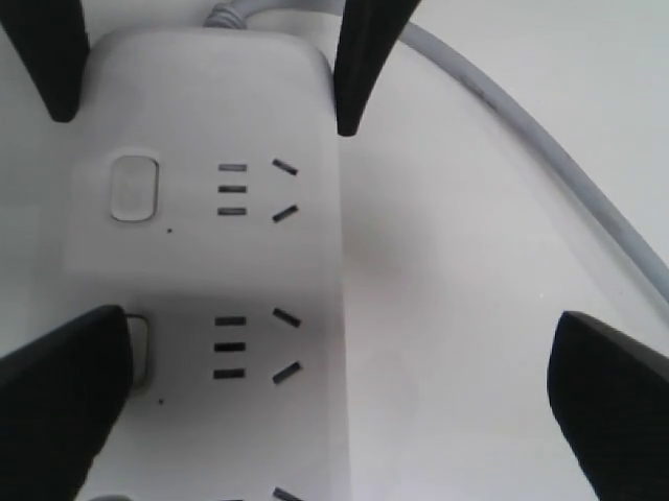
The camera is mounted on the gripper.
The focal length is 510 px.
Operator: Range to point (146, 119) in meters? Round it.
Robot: Its depth is about 0.15 m.
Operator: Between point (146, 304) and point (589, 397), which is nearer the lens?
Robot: That's point (589, 397).
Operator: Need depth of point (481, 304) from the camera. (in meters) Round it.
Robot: It's 0.18 m away.
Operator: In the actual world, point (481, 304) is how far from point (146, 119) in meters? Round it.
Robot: That's roughly 0.12 m.
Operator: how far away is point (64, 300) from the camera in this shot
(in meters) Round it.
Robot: About 0.13 m.
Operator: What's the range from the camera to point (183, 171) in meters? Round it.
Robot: Approximately 0.14 m.
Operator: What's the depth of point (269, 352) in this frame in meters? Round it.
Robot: About 0.13 m.
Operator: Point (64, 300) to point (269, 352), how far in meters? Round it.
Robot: It comes to 0.05 m.
